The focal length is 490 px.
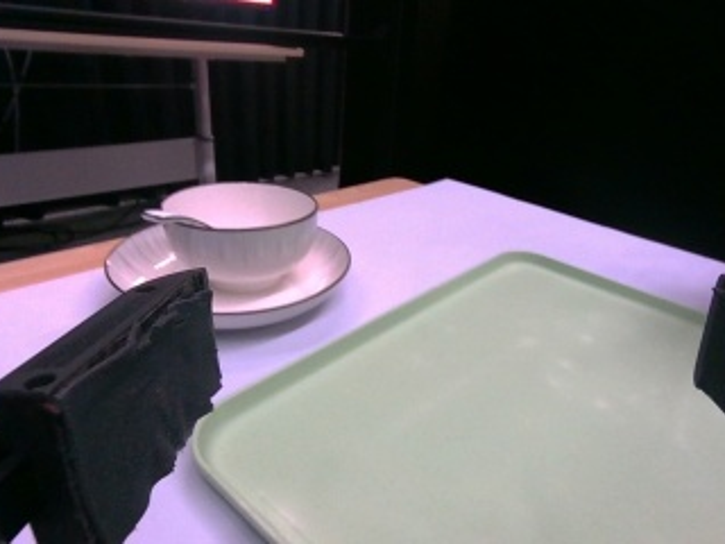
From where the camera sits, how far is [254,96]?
2.43m

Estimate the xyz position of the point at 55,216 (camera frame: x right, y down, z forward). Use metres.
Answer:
(-1.215, -0.221, 2.075)

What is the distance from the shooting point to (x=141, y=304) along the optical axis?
0.08 metres

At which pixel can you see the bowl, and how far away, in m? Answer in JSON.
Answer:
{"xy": [239, 234], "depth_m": 0.340}

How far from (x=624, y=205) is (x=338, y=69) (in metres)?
1.95

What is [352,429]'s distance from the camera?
0.27 m

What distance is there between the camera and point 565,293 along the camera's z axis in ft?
1.44

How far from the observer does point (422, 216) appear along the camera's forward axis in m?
0.61

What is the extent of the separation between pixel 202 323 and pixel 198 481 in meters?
0.18

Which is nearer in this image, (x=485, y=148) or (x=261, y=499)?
(x=261, y=499)

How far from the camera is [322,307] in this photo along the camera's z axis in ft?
1.30

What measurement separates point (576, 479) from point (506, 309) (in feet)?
0.58

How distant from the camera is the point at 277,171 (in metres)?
2.70

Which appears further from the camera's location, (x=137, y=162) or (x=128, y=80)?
(x=128, y=80)

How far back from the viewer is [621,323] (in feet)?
1.30

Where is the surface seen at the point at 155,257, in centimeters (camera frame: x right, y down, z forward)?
(-16.9, -1.2, 42.2)

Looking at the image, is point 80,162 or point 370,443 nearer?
point 370,443

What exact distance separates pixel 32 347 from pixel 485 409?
28.8 cm
